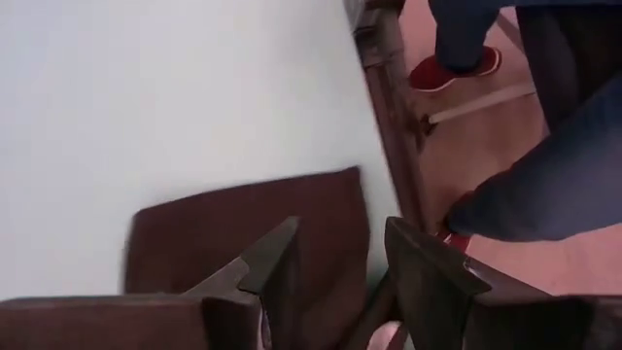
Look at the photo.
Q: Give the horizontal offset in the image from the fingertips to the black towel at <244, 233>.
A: 2.1 inches left
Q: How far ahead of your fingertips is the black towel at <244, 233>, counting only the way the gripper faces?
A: 3.0 inches
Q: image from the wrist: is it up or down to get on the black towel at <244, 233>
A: down
